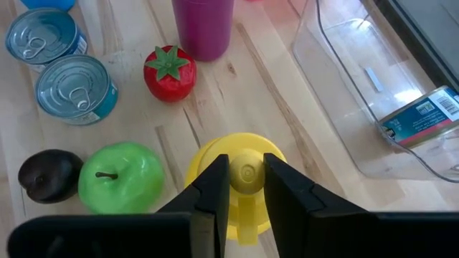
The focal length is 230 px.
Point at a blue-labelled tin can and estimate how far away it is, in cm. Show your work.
Pixel: (75, 89)
Edge pixels: (56, 60), (93, 122)
Span in pixels = √((93 - 56)² + (122 - 60)²) = 72 px
Physical span ≈ 8.8 cm
Distance from the camera = focal length × physical span / span in pixels = 230 × 8.8 / 72 = 28.1 cm
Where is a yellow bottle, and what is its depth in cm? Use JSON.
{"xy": [244, 145], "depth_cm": 11.8}
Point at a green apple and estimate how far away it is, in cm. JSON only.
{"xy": [122, 175], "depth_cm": 21.8}
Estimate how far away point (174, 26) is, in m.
0.35
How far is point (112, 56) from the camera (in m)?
0.33
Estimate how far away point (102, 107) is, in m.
0.28
